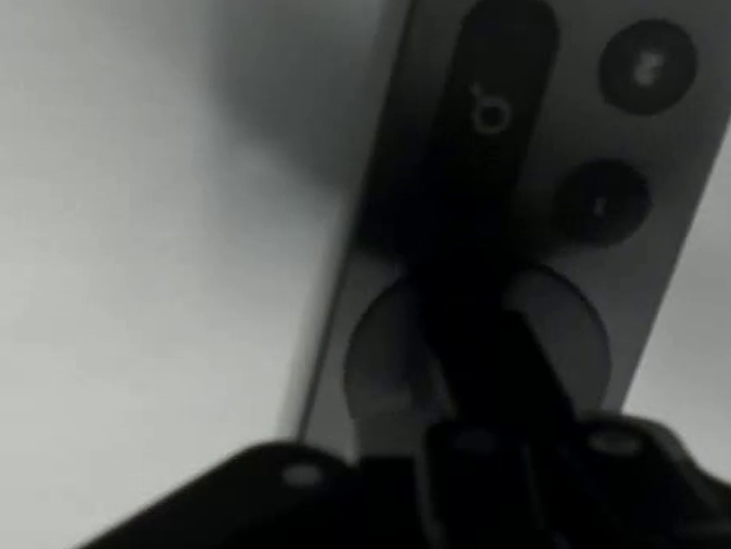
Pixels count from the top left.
camera depth of the surface at 413,52 = 0.164 m.
the black remote control located at 585,42 camera range = 0.166 m.
the surface at 232,508 distance from viewpoint = 0.114 m.
camera range to the surface at 193,236 = 0.177 m.
distance from camera to the surface at 648,43 = 0.168 m.
the surface at 329,468 distance from lens = 0.122 m.
straight-line distance the black remote control located at 585,42 to the surface at 413,52 = 0.023 m.
the surface at 602,342 depth (from camera) = 0.186 m.
